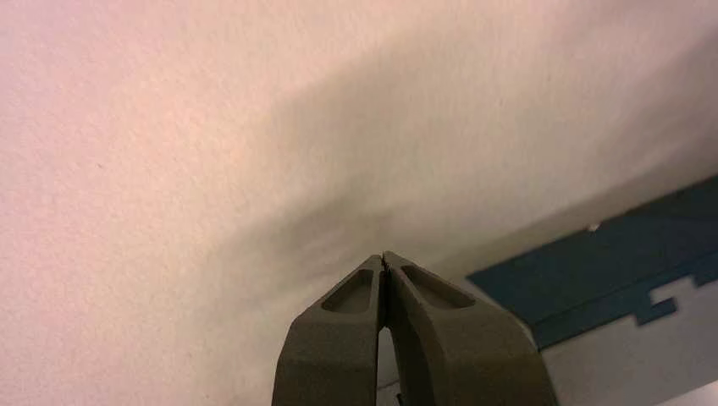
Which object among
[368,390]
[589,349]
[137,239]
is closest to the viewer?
[368,390]

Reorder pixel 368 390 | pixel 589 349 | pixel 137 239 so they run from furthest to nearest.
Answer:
pixel 137 239 → pixel 589 349 → pixel 368 390

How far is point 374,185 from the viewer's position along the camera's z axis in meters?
0.216

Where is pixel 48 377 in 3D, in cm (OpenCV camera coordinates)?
(-18.2, 10.2, 21.4)

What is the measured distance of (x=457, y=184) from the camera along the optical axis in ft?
0.716

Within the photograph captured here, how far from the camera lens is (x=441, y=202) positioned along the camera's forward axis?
21.8 centimetres

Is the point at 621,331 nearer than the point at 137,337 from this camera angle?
Yes

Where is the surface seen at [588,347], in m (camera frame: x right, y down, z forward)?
(0.088, 0.055, 0.139)

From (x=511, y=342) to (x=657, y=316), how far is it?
11.0cm

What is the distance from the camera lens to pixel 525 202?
8.69 inches

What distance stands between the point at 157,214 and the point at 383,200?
0.431 feet

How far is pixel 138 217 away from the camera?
0.210 metres

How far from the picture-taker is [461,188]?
8.60 inches

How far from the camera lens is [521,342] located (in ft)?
0.237

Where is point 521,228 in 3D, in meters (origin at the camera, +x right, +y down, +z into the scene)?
(0.099, 0.015, 0.221)

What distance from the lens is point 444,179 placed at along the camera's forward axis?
21.8cm

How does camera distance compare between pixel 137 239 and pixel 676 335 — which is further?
pixel 137 239

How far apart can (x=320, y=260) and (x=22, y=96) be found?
19.1cm

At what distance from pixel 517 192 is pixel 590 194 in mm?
46

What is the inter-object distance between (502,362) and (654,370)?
0.385 feet

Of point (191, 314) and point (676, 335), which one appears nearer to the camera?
point (676, 335)

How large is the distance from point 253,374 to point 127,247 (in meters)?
0.105

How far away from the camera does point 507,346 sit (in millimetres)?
72
